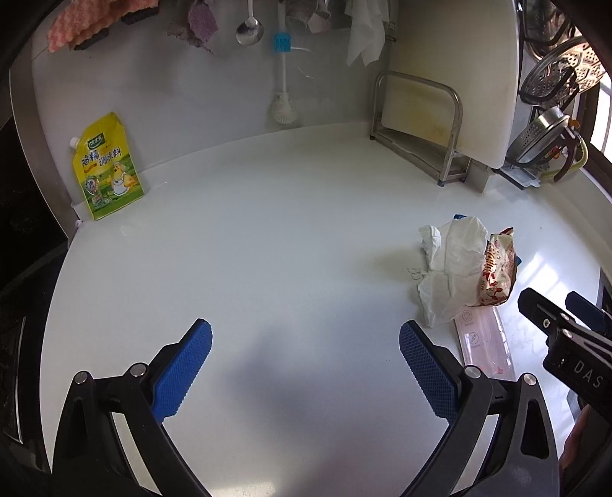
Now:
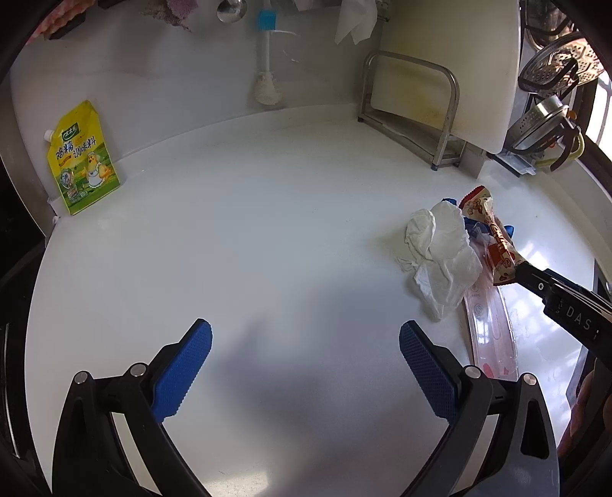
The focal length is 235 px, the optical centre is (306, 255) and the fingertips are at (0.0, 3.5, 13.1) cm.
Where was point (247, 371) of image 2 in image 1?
[254, 376]
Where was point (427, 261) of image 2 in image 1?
[431, 271]
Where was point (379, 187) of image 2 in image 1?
[387, 204]
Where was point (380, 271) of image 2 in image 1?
[386, 282]
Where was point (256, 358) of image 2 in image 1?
[263, 364]
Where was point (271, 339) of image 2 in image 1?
[278, 346]
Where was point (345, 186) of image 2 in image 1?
[356, 203]
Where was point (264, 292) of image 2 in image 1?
[273, 302]
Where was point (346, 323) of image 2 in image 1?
[351, 329]
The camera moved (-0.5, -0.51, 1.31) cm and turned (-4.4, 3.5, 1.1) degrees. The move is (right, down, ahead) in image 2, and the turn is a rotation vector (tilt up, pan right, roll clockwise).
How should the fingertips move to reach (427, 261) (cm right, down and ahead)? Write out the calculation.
Match in image 1: (431, 271)
Lens distortion: too large to triangulate
Estimated depth ≈ 19.2 cm
Right of the camera ≈ 10.9 cm
Down from the camera ≈ 0.5 cm
Offset = (right, down, depth) − fingertips = (10.9, 0.5, 19.2) − (0.0, 3.5, 13.1) = (10.9, -3.0, 6.1) cm
Would the fingertips close on that exact spot? no
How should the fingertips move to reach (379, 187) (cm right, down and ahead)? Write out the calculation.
Match in image 1: (387, 204)
Lens distortion: small
Without the rotation = (387, 204) rotated by (4.4, -3.5, -1.1) degrees = (372, 184)
Parallax in x = 372 − 379 = -7 px, too small to triangulate
Estimated depth ≈ 27.7 cm
Right of the camera ≈ 9.3 cm
Down from the camera ≈ -8.7 cm
Offset = (right, down, depth) − fingertips = (9.3, -8.7, 27.7) − (0.0, 3.5, 13.1) = (9.3, -12.2, 14.6) cm
Would the fingertips close on that exact spot? no
